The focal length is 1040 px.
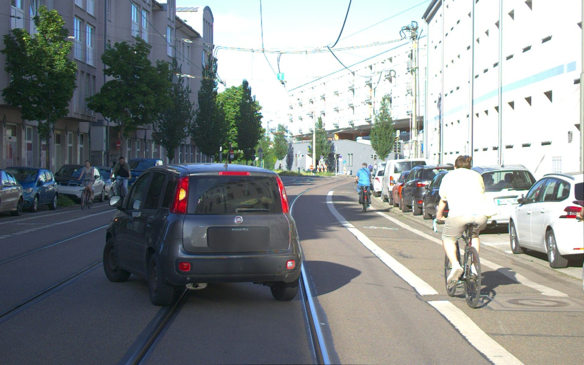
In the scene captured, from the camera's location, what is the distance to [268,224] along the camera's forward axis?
1081cm

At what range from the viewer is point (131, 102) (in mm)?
53960

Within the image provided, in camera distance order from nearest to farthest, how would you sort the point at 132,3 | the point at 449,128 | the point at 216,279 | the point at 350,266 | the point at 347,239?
the point at 216,279 → the point at 350,266 → the point at 347,239 → the point at 449,128 → the point at 132,3

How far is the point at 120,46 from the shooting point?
184 ft

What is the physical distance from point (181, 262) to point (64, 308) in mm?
1426

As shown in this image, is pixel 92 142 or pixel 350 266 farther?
pixel 92 142

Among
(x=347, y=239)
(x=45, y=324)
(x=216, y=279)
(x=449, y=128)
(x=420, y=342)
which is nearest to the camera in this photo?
(x=420, y=342)

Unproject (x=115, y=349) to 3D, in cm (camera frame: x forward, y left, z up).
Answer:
(856, 144, -139)

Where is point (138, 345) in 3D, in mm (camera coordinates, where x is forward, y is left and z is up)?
(8788, 1277, -1398)

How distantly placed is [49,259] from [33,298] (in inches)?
185

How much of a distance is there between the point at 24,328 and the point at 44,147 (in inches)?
1612

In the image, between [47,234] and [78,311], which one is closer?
[78,311]

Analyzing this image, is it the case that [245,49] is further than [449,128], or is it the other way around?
[449,128]

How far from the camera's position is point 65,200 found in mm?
37330

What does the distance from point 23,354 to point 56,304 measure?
2949 millimetres

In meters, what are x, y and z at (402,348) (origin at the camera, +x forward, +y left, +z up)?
(8.89, -0.96, -1.43)

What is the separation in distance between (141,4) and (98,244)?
1873 inches

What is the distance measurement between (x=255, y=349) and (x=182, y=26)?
71415 mm

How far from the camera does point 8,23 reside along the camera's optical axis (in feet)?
135

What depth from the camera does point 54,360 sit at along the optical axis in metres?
8.12

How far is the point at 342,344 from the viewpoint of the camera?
8960 mm

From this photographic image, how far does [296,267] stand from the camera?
34.4 feet

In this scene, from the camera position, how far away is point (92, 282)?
43.8 feet
